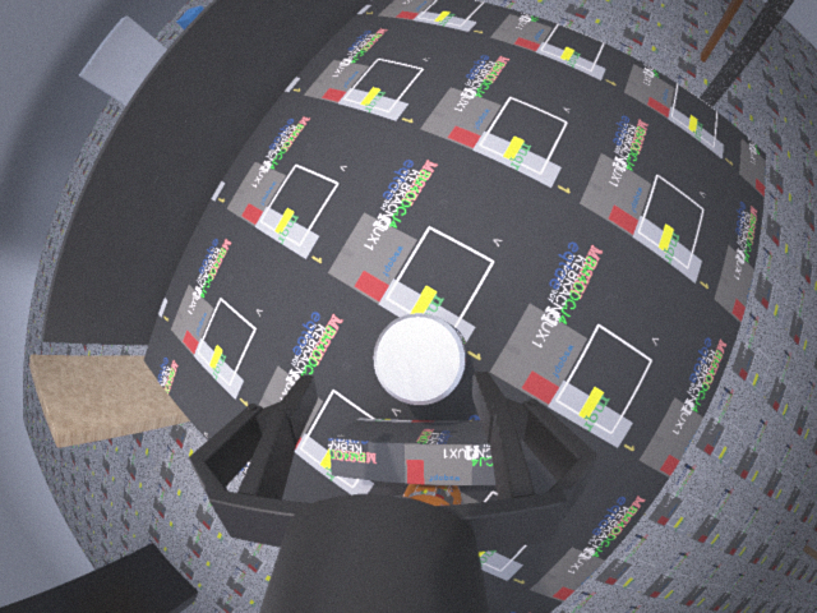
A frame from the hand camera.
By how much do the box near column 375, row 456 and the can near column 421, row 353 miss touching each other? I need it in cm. 4
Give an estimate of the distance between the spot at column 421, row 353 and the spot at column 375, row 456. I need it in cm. 11
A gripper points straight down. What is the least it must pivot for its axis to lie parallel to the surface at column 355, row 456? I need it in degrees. 90
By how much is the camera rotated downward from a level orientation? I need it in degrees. 77
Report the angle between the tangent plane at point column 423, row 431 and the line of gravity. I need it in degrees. 0
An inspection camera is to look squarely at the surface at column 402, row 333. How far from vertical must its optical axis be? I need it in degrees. 0
